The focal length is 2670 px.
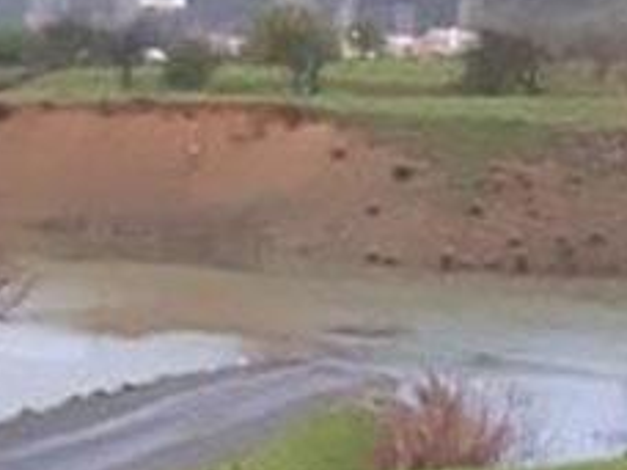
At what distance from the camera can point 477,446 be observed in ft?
133

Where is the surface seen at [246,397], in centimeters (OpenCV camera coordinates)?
(-122, 295, 4836)

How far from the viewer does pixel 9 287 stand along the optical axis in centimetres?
7591

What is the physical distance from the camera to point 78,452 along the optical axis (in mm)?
35778

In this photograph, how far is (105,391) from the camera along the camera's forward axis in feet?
166

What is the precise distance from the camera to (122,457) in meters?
35.4

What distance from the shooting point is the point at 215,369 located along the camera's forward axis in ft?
187

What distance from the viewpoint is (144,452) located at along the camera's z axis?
36558 mm

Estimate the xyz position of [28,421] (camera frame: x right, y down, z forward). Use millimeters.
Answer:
(-4471, 2938, 41735)

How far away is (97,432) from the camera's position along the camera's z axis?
39.7m

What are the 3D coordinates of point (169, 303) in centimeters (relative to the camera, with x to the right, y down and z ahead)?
(-425, 202, 7831)

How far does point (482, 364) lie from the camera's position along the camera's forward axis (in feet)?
207
